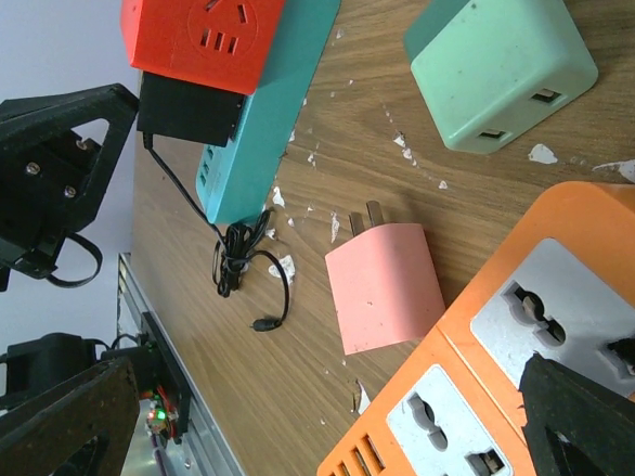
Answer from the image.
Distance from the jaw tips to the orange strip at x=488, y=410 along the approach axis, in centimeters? 0.7 centimeters.
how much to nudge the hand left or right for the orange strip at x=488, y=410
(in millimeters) 41 millimeters right.
